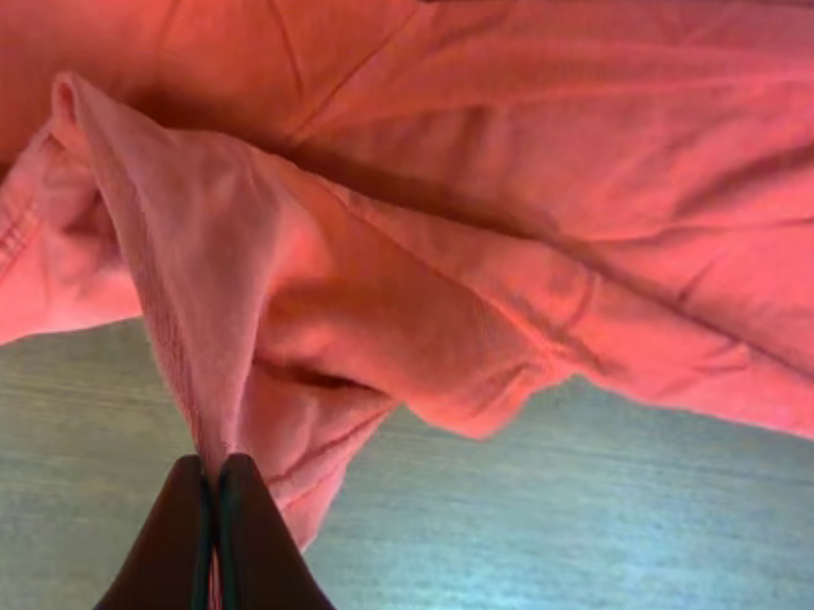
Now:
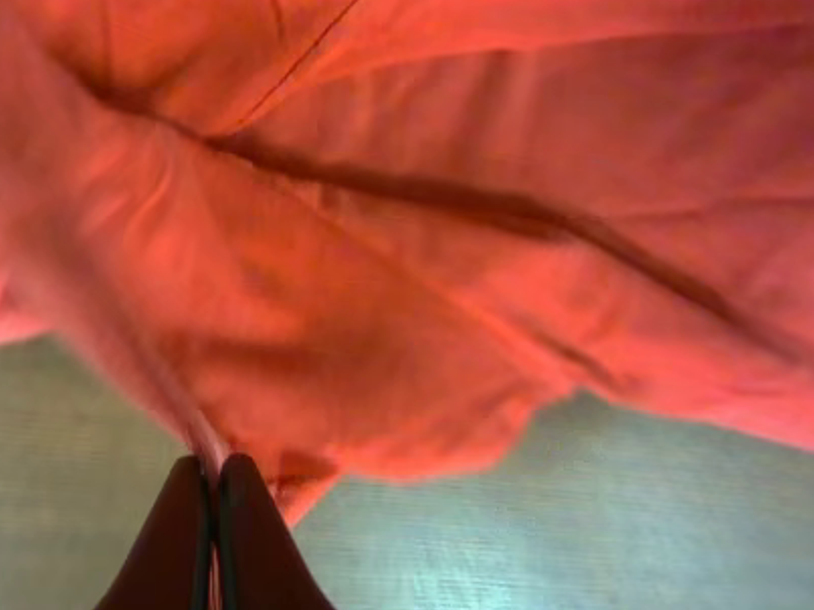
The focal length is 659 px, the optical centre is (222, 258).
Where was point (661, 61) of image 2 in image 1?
[611, 109]
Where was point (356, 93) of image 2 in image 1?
[359, 134]
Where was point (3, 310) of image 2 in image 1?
[80, 301]
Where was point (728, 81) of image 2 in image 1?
[667, 126]
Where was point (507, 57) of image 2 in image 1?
[484, 112]
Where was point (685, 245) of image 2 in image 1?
[637, 261]
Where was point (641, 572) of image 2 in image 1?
[610, 547]
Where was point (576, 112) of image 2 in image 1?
[541, 150]
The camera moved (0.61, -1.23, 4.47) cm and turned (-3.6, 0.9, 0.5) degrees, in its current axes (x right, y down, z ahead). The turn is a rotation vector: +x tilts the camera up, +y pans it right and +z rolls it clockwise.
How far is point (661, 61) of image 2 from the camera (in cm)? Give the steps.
Match in image 1: (611, 109)
Lens distortion: small
Without the rotation = (611, 109) rotated by (3.6, -0.9, -0.5) degrees = (602, 63)
Shift in x = 602 − 661 = -59 px
Pixels from centre = 602 − 222 = 380 px
Depth = (focal length × move right − pixels from centre × move ahead) ÷ shift = (659 × 0.61 − 380 × 4.47) ÷ (-59) = (401.99 − 1698.6) ÷ (-59) = -1296.61 ÷ (-59) = 22.0 cm
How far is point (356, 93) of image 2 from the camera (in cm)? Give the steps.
Match in image 1: (359, 134)
Lens distortion: small
Without the rotation = (359, 134) rotated by (3.6, -0.9, -0.5) degrees = (349, 90)
Shift in x = 349 − 356 = -7 px, too small to triangulate
Estimated depth ≈ 20.5 cm
